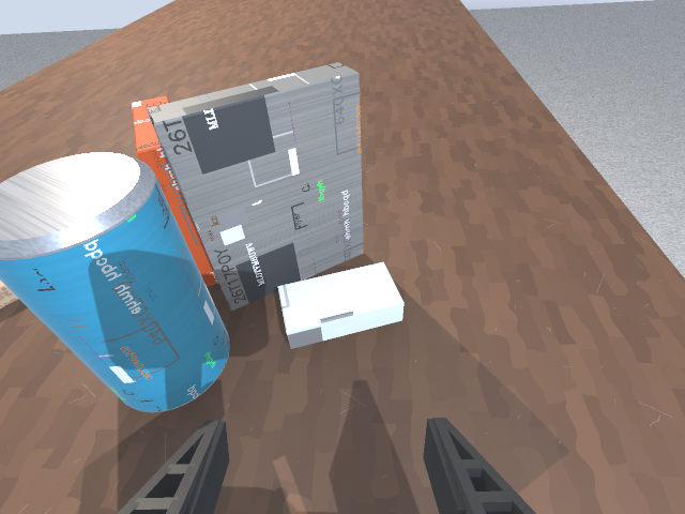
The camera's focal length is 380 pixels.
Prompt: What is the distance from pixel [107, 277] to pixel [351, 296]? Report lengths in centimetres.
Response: 13.1

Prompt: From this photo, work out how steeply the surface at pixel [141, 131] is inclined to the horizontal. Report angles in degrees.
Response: 0

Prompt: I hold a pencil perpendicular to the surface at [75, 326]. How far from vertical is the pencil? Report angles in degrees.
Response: 90

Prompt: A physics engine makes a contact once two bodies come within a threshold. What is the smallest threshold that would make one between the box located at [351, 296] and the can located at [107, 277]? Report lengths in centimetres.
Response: 3.5

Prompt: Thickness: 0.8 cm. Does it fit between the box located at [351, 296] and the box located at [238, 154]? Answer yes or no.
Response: yes

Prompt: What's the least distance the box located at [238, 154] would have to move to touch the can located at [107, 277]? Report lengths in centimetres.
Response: 1.1

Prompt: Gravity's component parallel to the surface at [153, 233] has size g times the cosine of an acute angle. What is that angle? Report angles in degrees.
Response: 0

